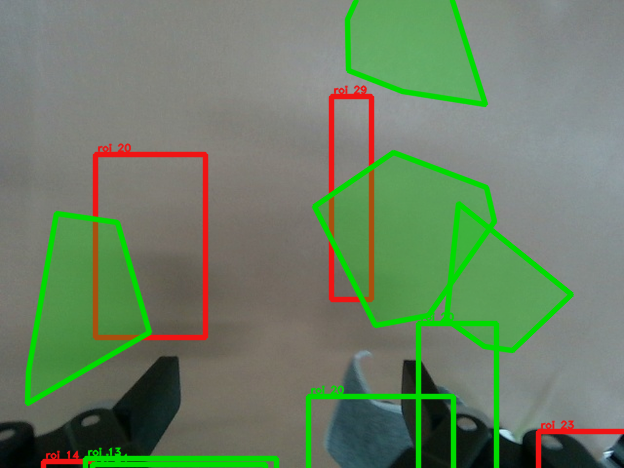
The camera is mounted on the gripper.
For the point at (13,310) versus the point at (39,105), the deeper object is the point at (13,310).
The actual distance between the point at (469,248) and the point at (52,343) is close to 61.0 centimetres.
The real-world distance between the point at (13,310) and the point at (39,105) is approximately 23.1 centimetres.
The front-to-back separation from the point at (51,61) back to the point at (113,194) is 6.3 centimetres.
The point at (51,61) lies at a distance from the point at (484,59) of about 50.1 centimetres.
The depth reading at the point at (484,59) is 50.1 centimetres.
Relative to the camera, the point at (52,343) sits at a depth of 45.1 centimetres.
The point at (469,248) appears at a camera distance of 62.9 centimetres.
